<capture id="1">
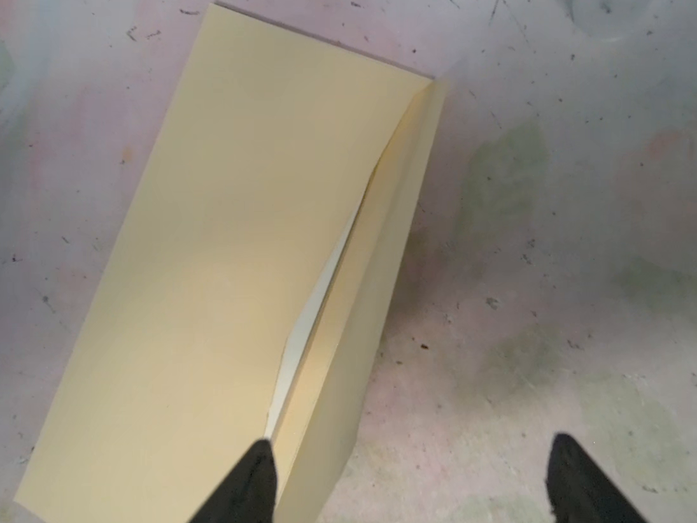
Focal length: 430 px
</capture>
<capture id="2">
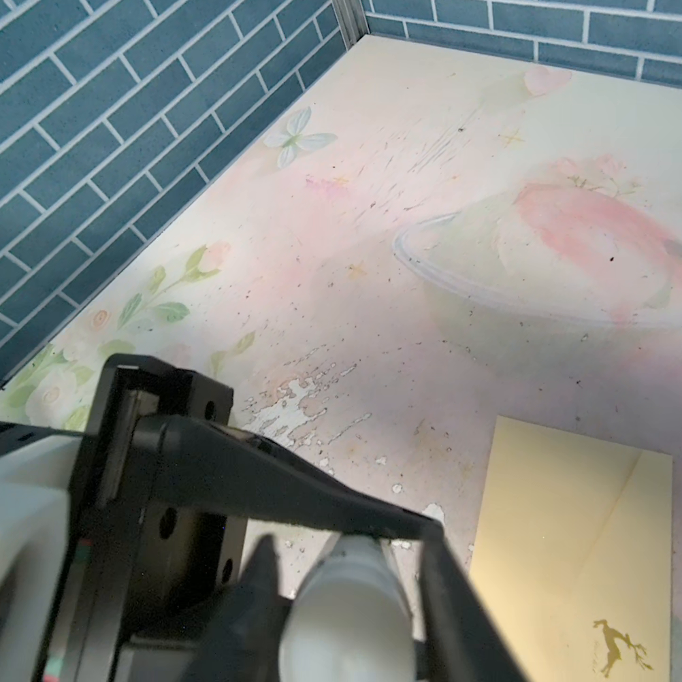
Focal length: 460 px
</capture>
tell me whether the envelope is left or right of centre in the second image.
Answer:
right
